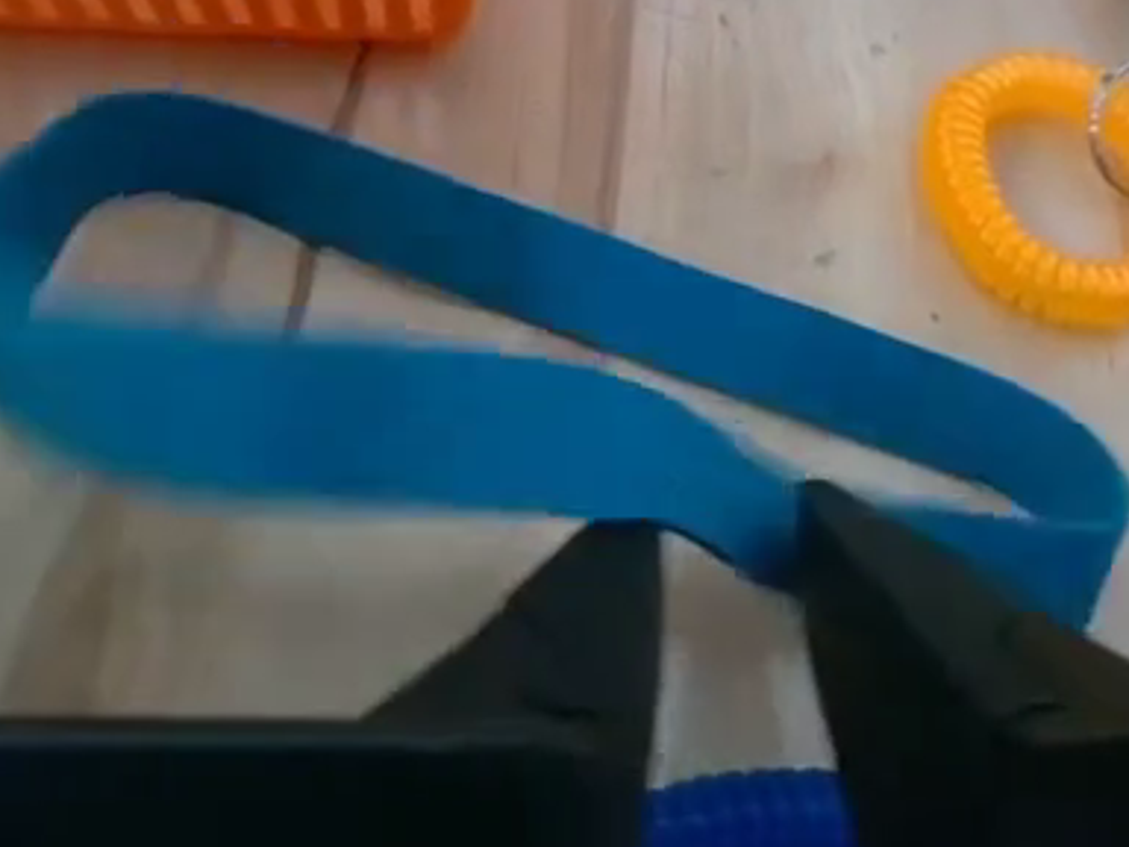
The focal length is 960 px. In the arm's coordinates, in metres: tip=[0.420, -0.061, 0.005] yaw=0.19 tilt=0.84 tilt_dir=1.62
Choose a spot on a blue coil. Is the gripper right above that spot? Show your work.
Blue coil: pixel (748, 816)
Spot straight below the gripper: (737, 516)
Error right in the picture: about 0.002 m
Error up in the picture: about -0.031 m
Picture right, in the arm's axes = (cos(yaw), sin(yaw)) = (cos(0.19), sin(0.19)) = (0.982, 0.189)
Picture up, in the arm's axes = (-sin(yaw), cos(yaw)) = (-0.189, 0.982)
Move = error right * picture right + error up * picture up = 0.002 * (0.982, 0.189) + (-0.031) * (-0.189, 0.982) = (0.008, -0.030) m
Goal = tip + move = (0.420, -0.061) + (0.008, -0.030) = (0.428, -0.091) m
Distance to move = sqrt(0.008^2 + (-0.030)^2) = 0.031 m
Lined up (within 0.02 m)? 0.031 >= 0.02, so no
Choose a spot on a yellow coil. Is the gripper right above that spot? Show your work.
Yellow coil: pixel (1089, 295)
Spot straight below the gripper: (737, 516)
Error right in the picture: about 0.061 m
Error up in the picture: about 0.043 m
Picture right, in the arm's axes = (cos(yaw), sin(yaw)) = (cos(0.19), sin(0.19)) = (0.982, 0.189)
Picture up, in the arm's axes = (-sin(yaw), cos(yaw)) = (-0.189, 0.982)
Move = error right * picture right + error up * picture up = 0.061 * (0.982, 0.189) + 0.043 * (-0.189, 0.982) = (0.052, 0.054) m
Goal = tip + move = (0.420, -0.061) + (0.052, 0.054) = (0.472, -0.007) m
Distance to move = sqrt(0.052^2 + 0.054^2) = 0.075 m
Lined up (within 0.02 m)? 0.075 >= 0.02, so no
